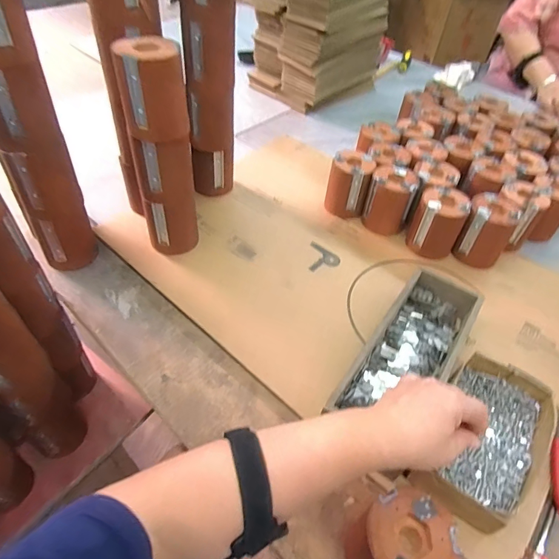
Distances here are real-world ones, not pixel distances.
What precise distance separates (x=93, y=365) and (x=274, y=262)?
0.41m

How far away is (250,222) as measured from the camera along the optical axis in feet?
2.39

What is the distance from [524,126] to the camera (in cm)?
84.6

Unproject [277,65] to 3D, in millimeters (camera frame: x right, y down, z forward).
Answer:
(-4, -557, 1040)

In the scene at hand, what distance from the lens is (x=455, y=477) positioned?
1.354 ft

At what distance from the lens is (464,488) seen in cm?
40.3

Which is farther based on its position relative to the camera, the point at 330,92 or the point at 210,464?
the point at 330,92

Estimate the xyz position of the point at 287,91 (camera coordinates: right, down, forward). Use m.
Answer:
(0.021, -0.483, 1.025)

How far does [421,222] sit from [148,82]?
0.46 m

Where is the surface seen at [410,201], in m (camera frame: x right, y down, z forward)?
(0.228, -0.135, 0.693)

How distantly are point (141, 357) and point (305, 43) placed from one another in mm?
768

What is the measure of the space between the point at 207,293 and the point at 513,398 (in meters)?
0.44

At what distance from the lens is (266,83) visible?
107.5 cm

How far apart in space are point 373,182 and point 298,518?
52.0 cm

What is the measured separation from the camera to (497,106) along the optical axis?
909mm

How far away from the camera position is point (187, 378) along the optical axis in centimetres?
52.2

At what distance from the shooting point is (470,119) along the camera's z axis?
33.33 inches

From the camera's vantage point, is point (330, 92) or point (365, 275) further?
point (330, 92)

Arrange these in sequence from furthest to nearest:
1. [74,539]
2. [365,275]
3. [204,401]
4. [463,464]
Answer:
[365,275]
[204,401]
[463,464]
[74,539]

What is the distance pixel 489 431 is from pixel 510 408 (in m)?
0.05

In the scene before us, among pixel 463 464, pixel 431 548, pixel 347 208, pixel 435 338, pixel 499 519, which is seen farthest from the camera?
pixel 347 208

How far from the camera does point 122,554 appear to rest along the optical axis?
0.22m

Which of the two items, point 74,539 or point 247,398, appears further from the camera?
point 247,398
